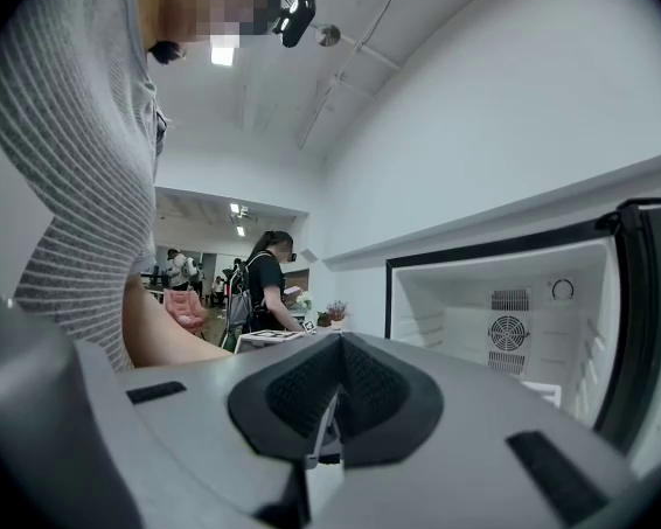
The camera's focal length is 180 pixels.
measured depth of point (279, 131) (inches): 81.5
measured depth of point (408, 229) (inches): 39.2
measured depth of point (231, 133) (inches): 71.7
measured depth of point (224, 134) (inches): 70.2
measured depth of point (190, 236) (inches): 157.9
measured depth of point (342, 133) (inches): 75.5
